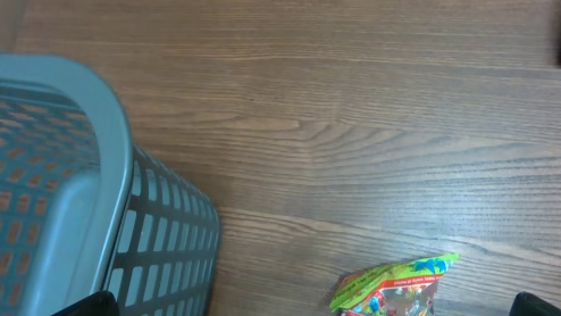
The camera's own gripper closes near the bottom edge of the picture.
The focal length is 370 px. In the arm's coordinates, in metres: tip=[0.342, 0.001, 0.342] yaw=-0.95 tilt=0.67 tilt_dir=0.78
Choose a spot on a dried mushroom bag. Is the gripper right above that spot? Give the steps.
Dried mushroom bag: at (383, 297)
Where the gripper would land: (343, 272)
Offset right in the picture ≈ 0.043 m
Offset up in the picture ≈ -0.024 m
Picture right, in the arm's axes = (cos(yaw), sin(yaw)) = (cos(-0.95), sin(-0.95)) = (0.582, -0.813)
Picture up, in the arm's axes = (-sin(yaw), cos(yaw)) = (0.813, 0.582)
Move = offset right · picture right + offset up · picture up = 0.043 · (0.582, -0.813) + (-0.024) · (0.813, 0.582) = (0.006, -0.049) m
Goal = tip + move = (0.342, 0.001) + (0.006, -0.049) = (0.348, -0.048) m
Distance to move = √(0.006² + (-0.049)²) = 0.049 m
Lined up (within 0.02 m)? 0.049 ≥ 0.02, so no
